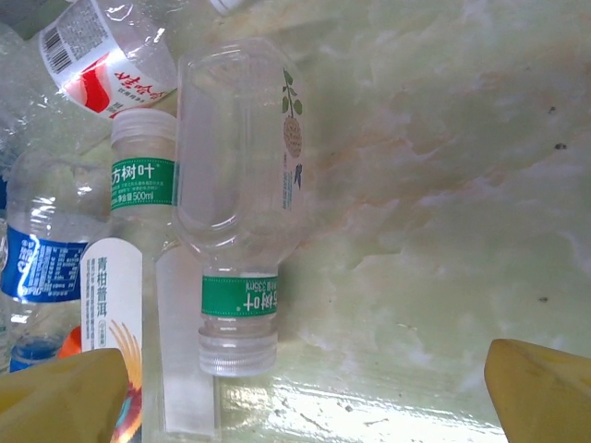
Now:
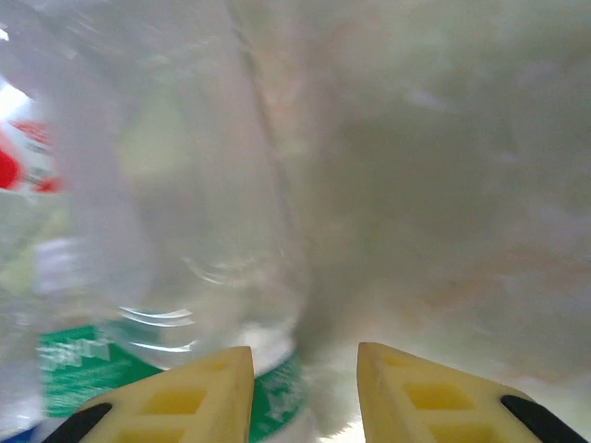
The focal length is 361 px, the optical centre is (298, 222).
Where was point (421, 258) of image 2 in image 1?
[317, 140]
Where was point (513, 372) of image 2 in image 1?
[358, 201]
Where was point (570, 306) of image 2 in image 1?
[389, 163]
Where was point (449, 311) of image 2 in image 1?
[329, 169]
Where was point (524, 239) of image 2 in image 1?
[370, 127]
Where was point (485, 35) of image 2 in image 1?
[363, 16]
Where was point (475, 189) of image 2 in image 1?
[349, 101]
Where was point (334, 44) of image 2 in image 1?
[283, 18]
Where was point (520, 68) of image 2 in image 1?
[378, 35]
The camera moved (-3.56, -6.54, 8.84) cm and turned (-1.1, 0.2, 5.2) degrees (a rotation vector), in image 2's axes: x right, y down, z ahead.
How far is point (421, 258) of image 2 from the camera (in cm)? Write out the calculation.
Same point in image 1: (317, 140)
Lens distortion: small
With the camera's turn undone = (317, 140) rotated by (1.1, -0.2, -5.2) degrees = (308, 131)
Parallax in y = 131 - 258 = -127 px
Pixels from centre = 131 - 222 = -91 px
Depth = (focal length * move down - pixels from centre * move ahead) / parallax = (361 * (-6.54) - (-91) * 8.84) / (-127) = (-2360.94 - (-804.44)) / (-127) = -1556.5 / (-127) = 12.3 cm
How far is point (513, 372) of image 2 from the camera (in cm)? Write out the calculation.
Same point in image 1: (358, 201)
Lens distortion: small
With the camera's turn undone = (358, 201) rotated by (1.1, -0.2, -5.2) degrees = (354, 189)
Parallax in y = 189 - 372 = -183 px
Pixels from centre = 189 - 222 = -33 px
Depth = (focal length * move down - pixels from centre * move ahead) / parallax = (361 * (-6.54) - (-33) * 8.84) / (-183) = (-2360.94 - (-291.72)) / (-183) = -2069.22 / (-183) = 11.3 cm
